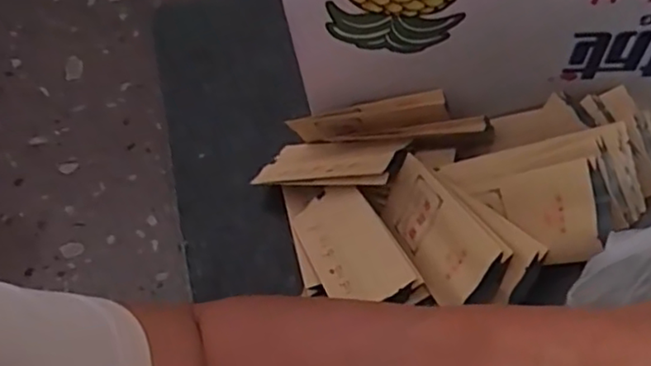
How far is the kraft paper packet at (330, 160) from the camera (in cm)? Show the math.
Edge pixels: (252, 183), (407, 143)
Physical size ≈ 11.0 cm
Apparent size = sqrt((407 - 252)^2 + (183 - 143)^2) = 160 px
Focal length ≈ 650 px
Distance from the camera = focal length * physical size / apparent size = 650 * 11.0 / 160 = 44.7 cm
